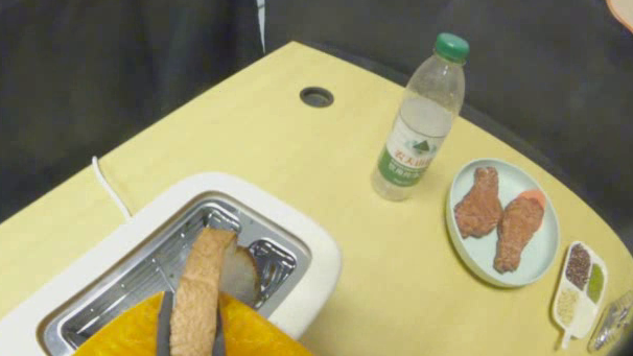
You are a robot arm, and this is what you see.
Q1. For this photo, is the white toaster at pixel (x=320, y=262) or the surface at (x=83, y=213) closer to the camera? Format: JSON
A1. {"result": "white toaster at pixel (x=320, y=262)"}

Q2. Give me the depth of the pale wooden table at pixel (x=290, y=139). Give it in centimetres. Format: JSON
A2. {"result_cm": 47.6}

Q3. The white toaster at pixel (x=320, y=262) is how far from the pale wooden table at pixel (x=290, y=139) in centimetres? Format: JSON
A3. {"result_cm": 32.0}

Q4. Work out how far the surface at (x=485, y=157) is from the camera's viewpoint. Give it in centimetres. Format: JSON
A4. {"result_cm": 51.8}

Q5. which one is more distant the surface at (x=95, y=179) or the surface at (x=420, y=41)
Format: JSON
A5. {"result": "surface at (x=420, y=41)"}

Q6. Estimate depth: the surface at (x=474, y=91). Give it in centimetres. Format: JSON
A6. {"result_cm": 58.6}

